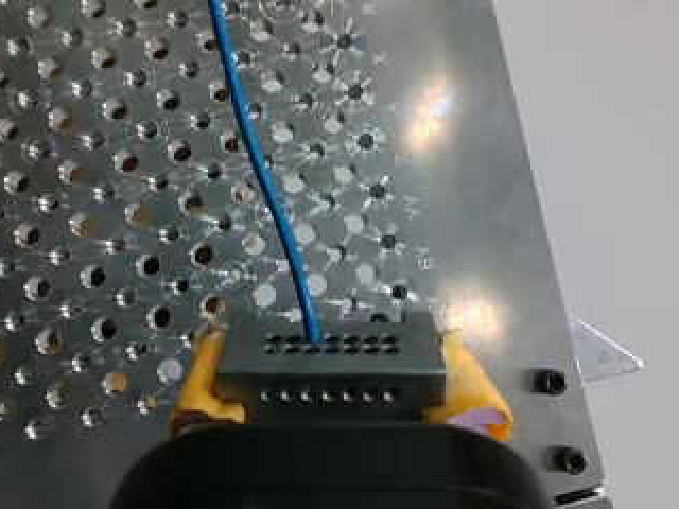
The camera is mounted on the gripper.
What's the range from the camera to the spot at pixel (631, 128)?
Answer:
Roughly 276 mm.
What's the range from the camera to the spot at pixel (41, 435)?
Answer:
Roughly 226 mm.
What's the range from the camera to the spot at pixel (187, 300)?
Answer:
Roughly 236 mm.
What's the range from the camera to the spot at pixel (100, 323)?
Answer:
Roughly 232 mm.
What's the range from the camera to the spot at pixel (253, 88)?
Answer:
Roughly 246 mm.
